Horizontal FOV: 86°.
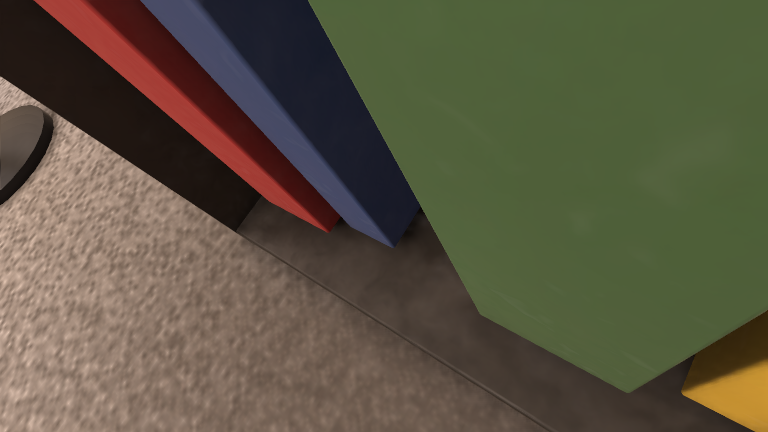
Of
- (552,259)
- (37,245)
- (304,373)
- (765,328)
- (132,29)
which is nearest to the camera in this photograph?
(552,259)

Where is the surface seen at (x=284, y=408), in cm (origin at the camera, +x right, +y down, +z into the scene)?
(-12.3, 23.9, 51.4)

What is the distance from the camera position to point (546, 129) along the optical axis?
0.358 feet

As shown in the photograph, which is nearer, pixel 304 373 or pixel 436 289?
pixel 436 289

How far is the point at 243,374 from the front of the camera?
554 mm

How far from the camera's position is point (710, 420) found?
0.337 meters

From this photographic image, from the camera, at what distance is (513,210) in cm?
16.3

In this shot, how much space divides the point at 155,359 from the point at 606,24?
0.704m

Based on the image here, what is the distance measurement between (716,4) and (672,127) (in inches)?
1.15

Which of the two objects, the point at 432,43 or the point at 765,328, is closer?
the point at 432,43

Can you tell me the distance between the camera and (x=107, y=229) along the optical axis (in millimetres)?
791

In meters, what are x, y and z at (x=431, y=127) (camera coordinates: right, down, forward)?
(0.016, -0.030, 0.142)

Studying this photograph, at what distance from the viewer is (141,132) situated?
1.491 ft

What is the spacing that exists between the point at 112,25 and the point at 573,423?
1.536 feet

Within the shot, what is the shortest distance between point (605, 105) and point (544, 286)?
15.1 cm

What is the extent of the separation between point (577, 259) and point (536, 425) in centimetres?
32.4

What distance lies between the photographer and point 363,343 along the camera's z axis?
0.518 meters

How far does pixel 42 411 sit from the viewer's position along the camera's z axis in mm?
641

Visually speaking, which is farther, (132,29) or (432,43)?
(132,29)

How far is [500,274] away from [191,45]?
0.244 metres

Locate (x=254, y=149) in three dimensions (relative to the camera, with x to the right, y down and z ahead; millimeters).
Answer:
(-120, -62, 385)

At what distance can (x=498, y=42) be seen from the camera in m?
0.092

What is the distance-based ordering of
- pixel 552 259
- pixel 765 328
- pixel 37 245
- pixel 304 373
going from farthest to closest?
1. pixel 37 245
2. pixel 304 373
3. pixel 765 328
4. pixel 552 259
